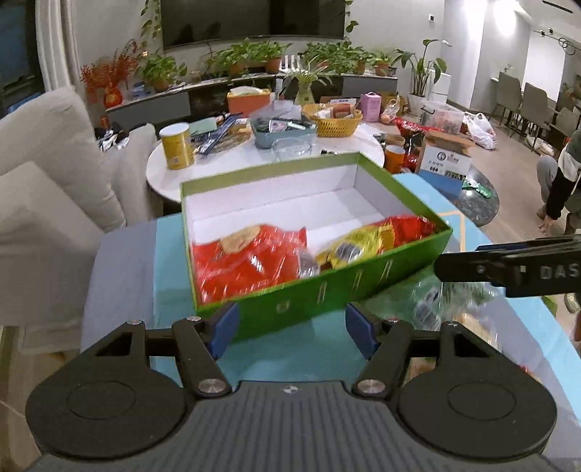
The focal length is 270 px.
500 millimetres — is the yellow tin closer than that to the camera? Write 1 for yes and 0 for no. (Use 'not visible' if it's out of view.)
0
Tell me if the point at 177,24 is farther away than the basket @ 334,121. Write 1 for yes and 0 for no. (Use 'not visible' if it's out of view.)
1
Point to a red bag. (Use 'not visible' if it's out of view.)
250,259
How far apart, point to point, are the point at 398,25 and the point at 385,68? (Unit: mm) Tell me briefly.
~605 millimetres
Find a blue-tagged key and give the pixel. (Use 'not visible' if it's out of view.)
not visible
